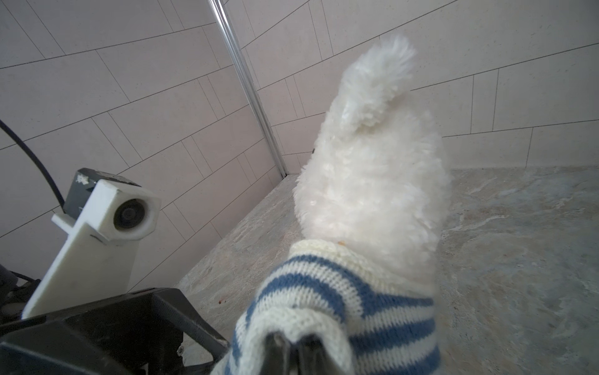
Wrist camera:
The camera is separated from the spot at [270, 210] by 72.0 centimetres.
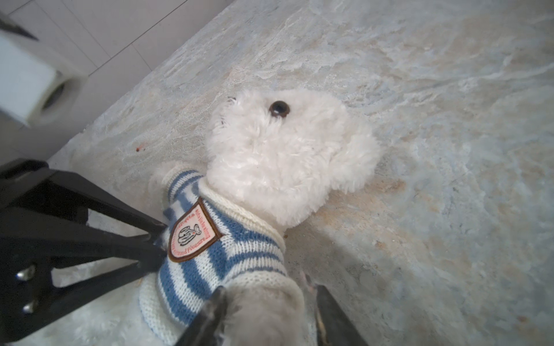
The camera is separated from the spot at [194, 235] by 12.4 centimetres.
